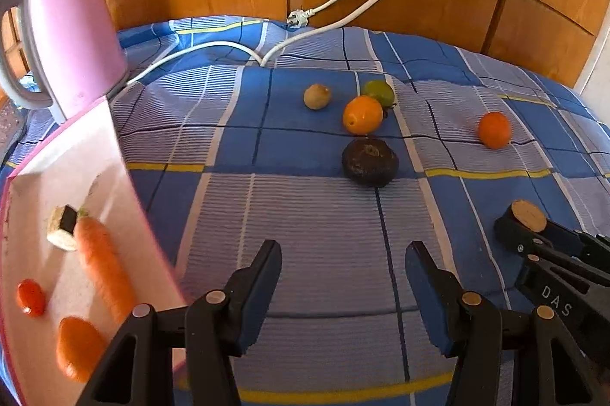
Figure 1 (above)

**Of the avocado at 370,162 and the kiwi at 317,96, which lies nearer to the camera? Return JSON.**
{"estimate": "avocado"}

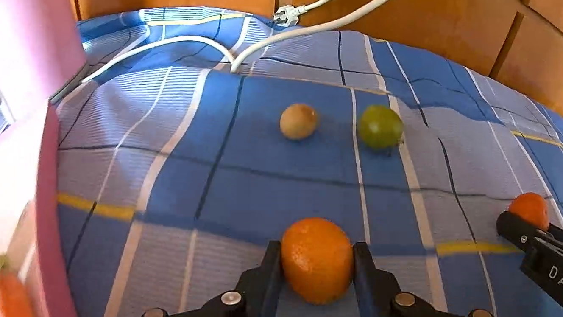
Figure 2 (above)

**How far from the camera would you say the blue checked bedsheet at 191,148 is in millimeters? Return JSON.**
{"estimate_mm": 163}

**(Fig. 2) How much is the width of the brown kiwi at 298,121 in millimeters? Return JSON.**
{"estimate_mm": 28}

